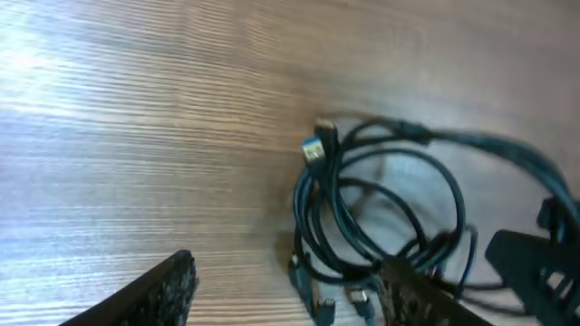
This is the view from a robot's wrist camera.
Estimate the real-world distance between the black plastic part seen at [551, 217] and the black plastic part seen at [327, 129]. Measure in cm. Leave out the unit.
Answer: 13.6
